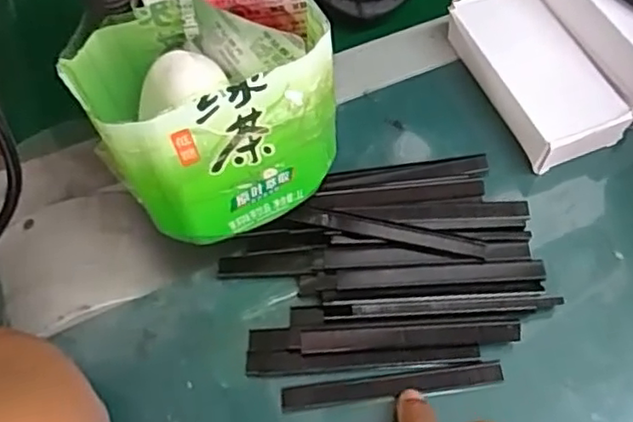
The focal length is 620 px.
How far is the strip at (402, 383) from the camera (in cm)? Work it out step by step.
Edges: (281, 399), (502, 372)
Actual span: about 11.1 cm
Apparent span = sqrt((502 - 281)^2 + (399 - 372)^2) = 223 px
Depth = focal length * actual span / apparent span = 620 * 11.1 / 223 = 30.9 cm
